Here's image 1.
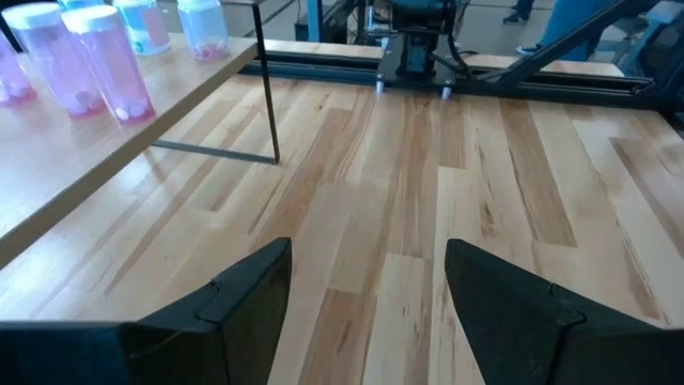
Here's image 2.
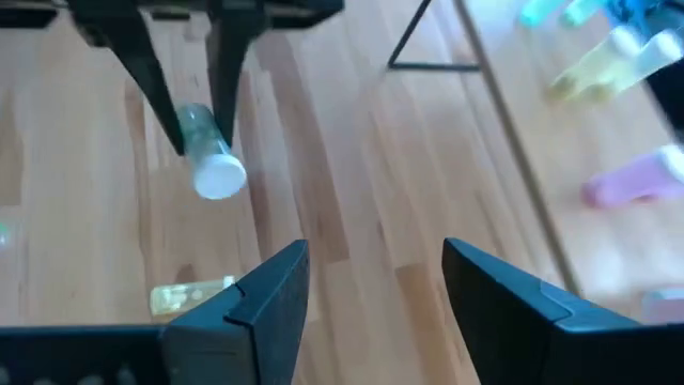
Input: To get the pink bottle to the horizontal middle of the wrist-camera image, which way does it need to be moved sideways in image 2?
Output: left
